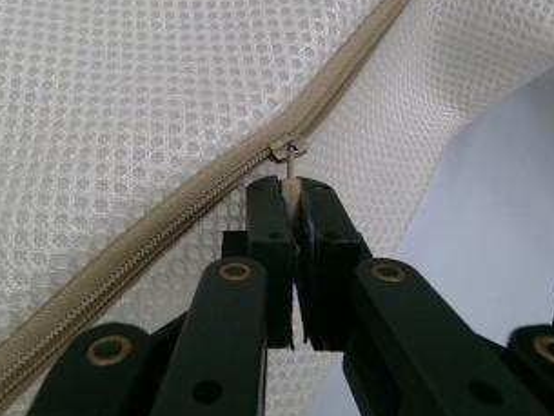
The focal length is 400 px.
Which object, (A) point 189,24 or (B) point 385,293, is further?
(A) point 189,24

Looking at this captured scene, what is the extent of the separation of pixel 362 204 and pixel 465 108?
83 mm

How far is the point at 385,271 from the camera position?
0.249 ft

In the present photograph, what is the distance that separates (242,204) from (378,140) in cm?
7.8

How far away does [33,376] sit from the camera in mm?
89

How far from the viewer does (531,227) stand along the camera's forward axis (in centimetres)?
22.9

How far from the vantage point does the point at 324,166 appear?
0.141 metres

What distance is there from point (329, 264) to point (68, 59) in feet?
0.323

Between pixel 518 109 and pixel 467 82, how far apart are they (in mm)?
86

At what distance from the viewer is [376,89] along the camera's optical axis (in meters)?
0.164

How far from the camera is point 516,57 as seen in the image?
182mm

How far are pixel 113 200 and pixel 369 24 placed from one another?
0.107m

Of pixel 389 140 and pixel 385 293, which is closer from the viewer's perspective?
pixel 385 293

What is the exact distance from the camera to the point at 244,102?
0.354 ft

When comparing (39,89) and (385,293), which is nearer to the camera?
(385,293)

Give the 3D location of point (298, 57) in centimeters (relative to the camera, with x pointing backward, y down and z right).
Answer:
(-11.7, -4.5, 0.6)

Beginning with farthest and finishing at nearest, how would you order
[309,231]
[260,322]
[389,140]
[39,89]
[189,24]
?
[389,140]
[189,24]
[39,89]
[309,231]
[260,322]

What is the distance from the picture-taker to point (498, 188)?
225mm

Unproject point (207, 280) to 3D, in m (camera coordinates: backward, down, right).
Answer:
(-0.070, 0.013, -0.012)

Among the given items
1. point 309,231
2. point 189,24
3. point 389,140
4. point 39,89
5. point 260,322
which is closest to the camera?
point 260,322

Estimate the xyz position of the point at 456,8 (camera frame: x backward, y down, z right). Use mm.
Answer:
(-180, -89, 80)

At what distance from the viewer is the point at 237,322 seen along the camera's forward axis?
61mm

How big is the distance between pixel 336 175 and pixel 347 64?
39 mm
